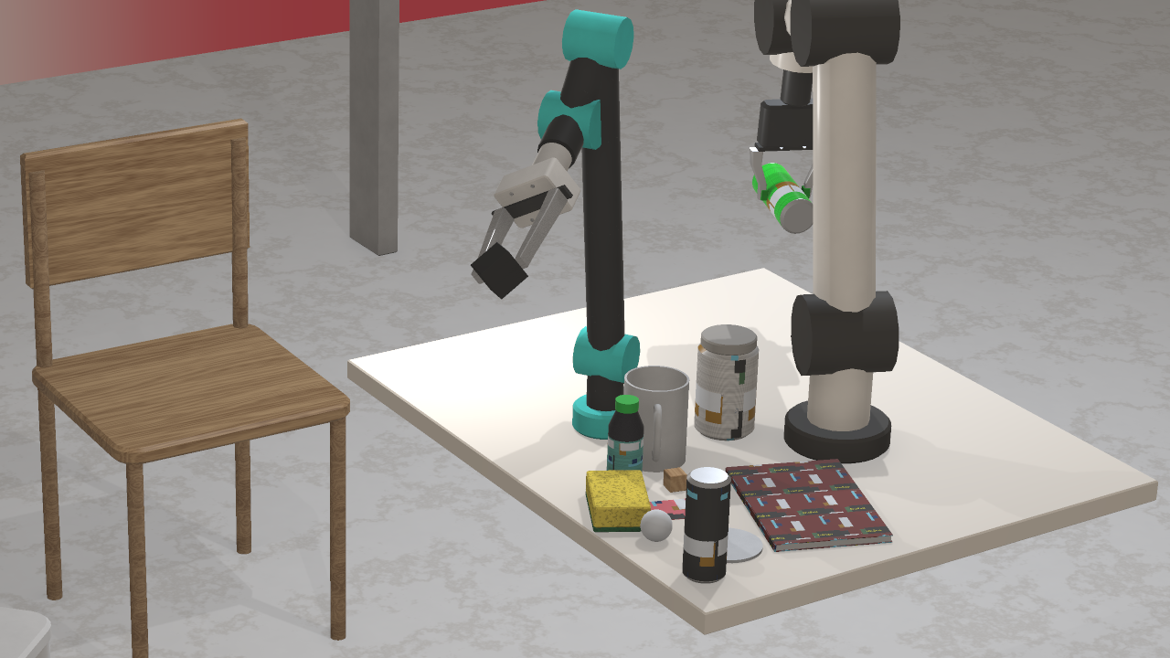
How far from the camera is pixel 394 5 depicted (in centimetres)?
671.1

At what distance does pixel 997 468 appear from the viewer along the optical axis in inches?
151.82

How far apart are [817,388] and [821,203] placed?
0.25 meters

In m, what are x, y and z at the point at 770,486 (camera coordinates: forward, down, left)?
(3.759, 0.202, -0.237)

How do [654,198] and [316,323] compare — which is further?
[654,198]

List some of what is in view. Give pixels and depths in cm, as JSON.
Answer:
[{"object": "jar", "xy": [726, 382], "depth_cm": 387.0}, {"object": "can", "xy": [786, 199], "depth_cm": 407.2}]

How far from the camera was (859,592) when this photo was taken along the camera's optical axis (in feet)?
17.83

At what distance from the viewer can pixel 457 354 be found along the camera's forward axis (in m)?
4.15

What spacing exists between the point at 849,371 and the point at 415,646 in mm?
1591

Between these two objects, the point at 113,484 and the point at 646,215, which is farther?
the point at 646,215

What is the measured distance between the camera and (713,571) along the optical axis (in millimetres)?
3521

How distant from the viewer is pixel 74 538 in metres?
5.54

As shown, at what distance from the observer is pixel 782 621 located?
17.458 ft

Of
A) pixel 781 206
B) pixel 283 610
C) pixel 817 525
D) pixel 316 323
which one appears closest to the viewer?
pixel 817 525

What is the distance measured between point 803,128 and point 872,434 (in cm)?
47.4

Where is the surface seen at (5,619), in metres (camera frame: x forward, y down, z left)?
(4.289, 0.425, 0.849)

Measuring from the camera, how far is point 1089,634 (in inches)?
209.18

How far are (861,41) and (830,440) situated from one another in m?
0.52
